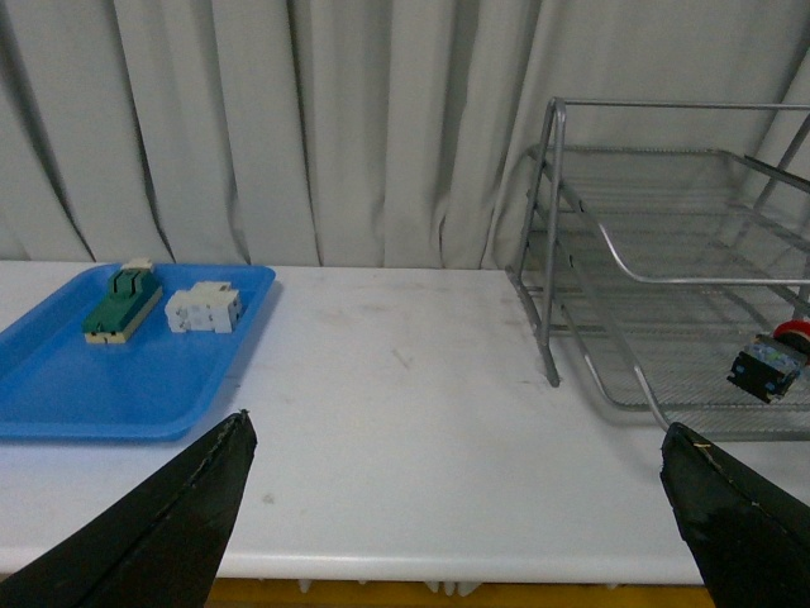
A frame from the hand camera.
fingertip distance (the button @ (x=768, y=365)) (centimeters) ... 34.8
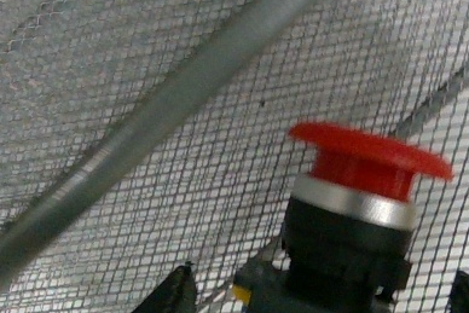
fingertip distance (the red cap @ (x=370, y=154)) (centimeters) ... 2.7
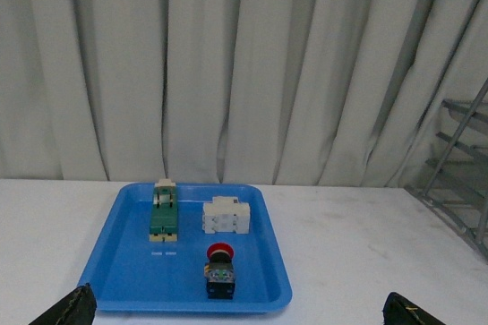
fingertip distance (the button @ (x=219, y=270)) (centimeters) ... 36.1
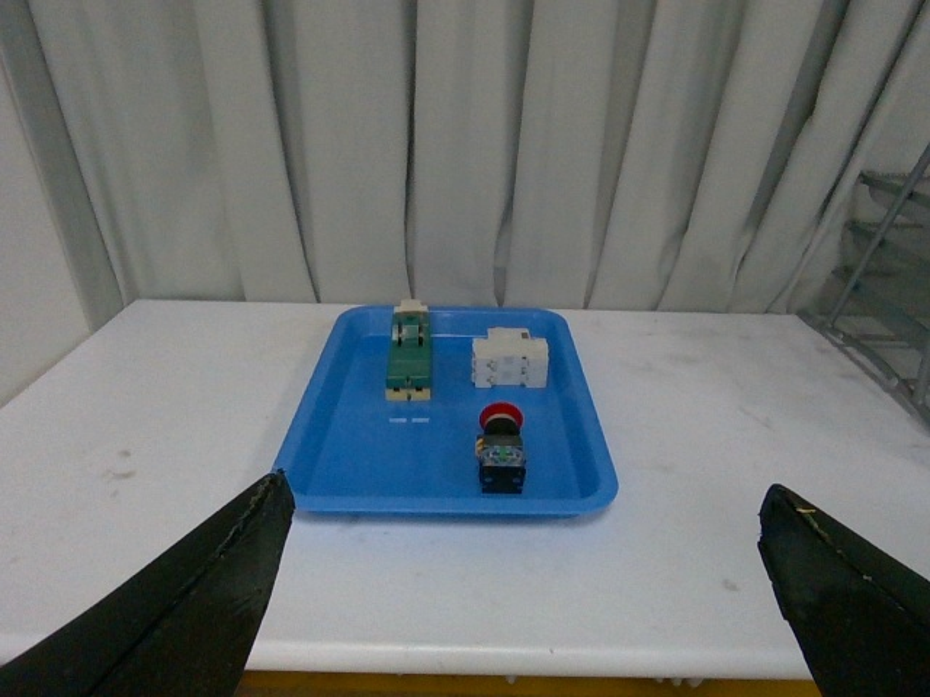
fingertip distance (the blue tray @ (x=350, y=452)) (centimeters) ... 42.1
